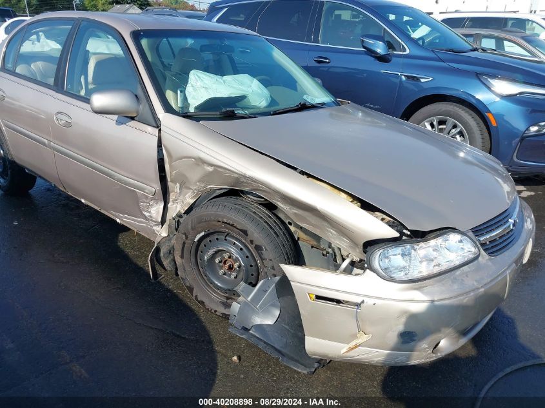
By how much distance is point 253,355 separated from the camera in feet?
8.34

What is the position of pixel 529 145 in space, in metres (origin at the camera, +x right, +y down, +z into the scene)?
(2.53, -0.58, 4.44)

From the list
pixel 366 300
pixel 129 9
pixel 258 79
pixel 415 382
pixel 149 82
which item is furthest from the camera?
pixel 129 9

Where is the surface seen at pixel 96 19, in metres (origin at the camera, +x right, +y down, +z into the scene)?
(-1.29, -1.36, 3.30)

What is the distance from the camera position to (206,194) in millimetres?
2686

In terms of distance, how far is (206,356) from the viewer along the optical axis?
99.0 inches

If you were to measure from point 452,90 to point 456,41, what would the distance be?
1202mm

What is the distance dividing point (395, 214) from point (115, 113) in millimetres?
1720

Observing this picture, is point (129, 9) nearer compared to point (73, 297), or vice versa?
point (73, 297)

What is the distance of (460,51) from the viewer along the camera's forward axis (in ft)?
17.3

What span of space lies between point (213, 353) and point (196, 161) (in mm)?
1090

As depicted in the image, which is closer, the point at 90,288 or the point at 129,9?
the point at 90,288

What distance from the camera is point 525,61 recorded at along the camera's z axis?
5.02 m

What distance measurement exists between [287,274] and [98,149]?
170cm

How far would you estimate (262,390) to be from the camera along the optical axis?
2307mm

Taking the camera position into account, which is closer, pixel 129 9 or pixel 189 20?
pixel 189 20

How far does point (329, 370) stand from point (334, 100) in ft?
6.82

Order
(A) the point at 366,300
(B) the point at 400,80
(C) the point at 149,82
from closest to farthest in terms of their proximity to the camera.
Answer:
(A) the point at 366,300
(C) the point at 149,82
(B) the point at 400,80

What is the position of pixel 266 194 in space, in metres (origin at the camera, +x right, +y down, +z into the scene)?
(-0.03, -0.05, 2.31)

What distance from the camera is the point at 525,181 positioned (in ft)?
17.5

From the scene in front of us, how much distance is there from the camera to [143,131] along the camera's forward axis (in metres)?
2.75

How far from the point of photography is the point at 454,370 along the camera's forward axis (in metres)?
2.46

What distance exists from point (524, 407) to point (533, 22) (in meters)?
9.61
